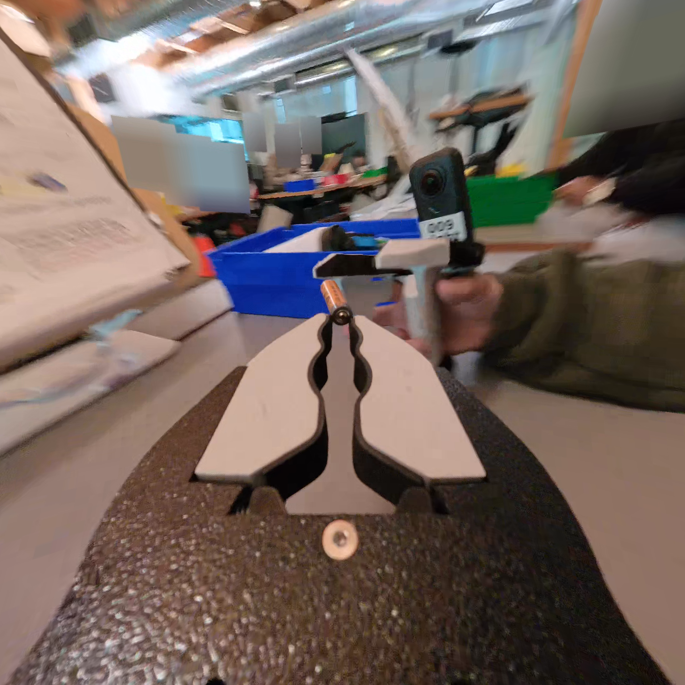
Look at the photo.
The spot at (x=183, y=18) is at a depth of one hundred thirty-one inches.
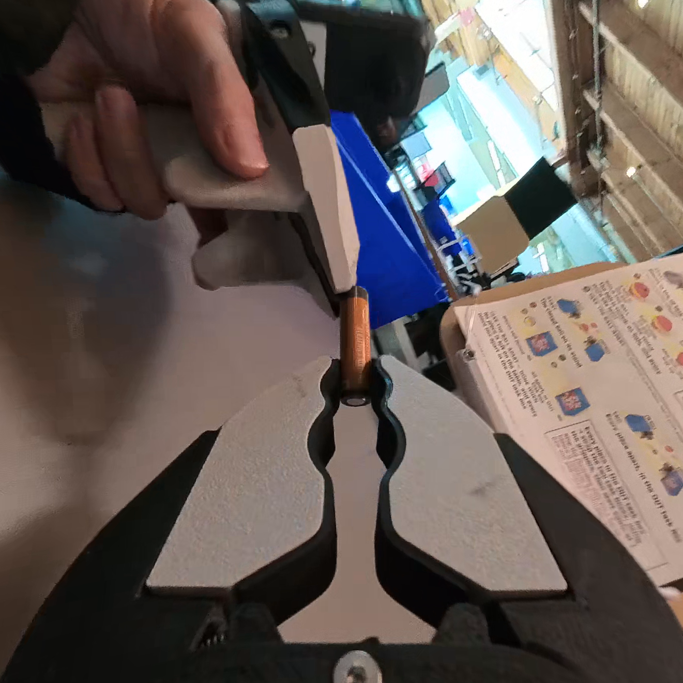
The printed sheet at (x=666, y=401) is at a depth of fifteen inches.
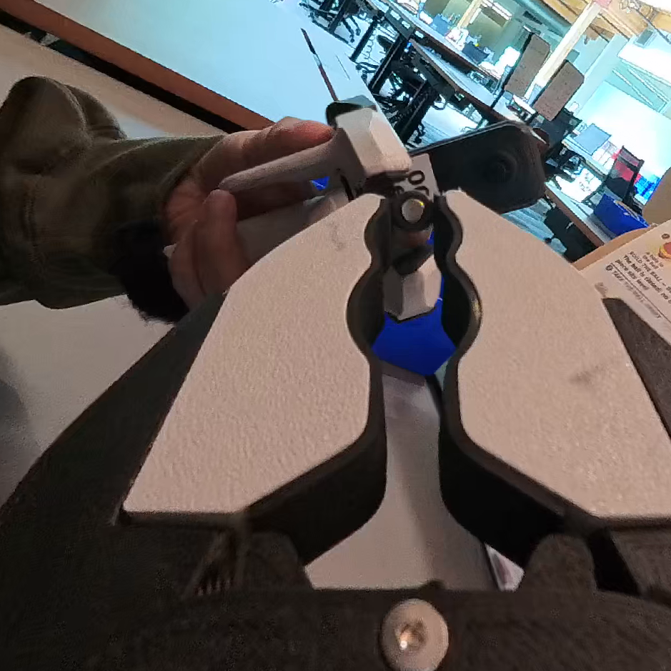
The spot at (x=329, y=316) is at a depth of four inches.
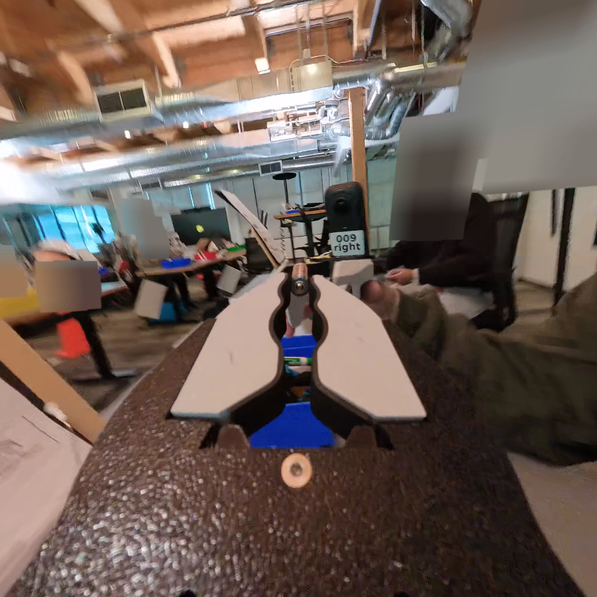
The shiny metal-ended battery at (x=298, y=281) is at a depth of five inches.
